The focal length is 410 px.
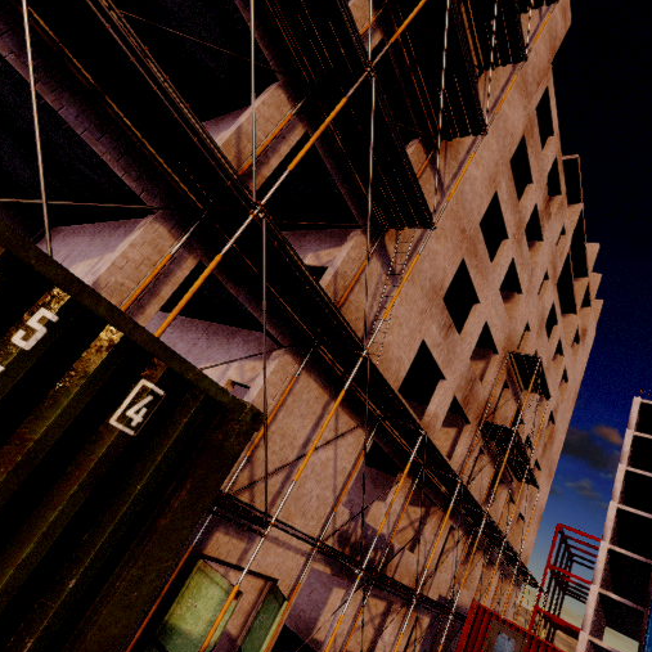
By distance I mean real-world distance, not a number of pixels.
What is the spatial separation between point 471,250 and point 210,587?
1425 cm

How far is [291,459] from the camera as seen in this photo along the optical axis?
10.3m

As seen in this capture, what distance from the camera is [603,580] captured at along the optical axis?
1527 inches

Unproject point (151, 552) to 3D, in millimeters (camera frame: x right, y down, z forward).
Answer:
(-842, 1095, 1998)

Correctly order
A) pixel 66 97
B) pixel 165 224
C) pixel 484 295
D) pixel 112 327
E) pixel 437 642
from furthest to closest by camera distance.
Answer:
pixel 437 642
pixel 484 295
pixel 165 224
pixel 66 97
pixel 112 327

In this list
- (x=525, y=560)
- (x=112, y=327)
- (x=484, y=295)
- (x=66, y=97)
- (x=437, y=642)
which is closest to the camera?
(x=112, y=327)

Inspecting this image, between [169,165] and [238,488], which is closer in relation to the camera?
[169,165]

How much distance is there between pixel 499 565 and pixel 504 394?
1182cm

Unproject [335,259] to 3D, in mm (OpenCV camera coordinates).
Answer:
(261, -1769, 10964)

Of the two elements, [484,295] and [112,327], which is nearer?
[112,327]

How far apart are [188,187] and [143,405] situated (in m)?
6.07

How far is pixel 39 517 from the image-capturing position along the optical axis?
168 centimetres

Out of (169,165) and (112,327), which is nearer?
(112,327)

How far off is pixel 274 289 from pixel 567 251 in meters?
26.2

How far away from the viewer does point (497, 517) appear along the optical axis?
23.5m

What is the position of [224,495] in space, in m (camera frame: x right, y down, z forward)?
(-2.02, 3.41, 8.26)

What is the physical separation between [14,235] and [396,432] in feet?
44.2

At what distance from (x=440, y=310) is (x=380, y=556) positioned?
354 inches

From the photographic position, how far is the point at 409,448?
14695mm

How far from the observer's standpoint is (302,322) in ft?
31.3

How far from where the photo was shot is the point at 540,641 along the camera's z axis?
1437 centimetres

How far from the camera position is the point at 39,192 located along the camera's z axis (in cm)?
1084

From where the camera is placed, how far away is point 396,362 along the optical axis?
1334 cm
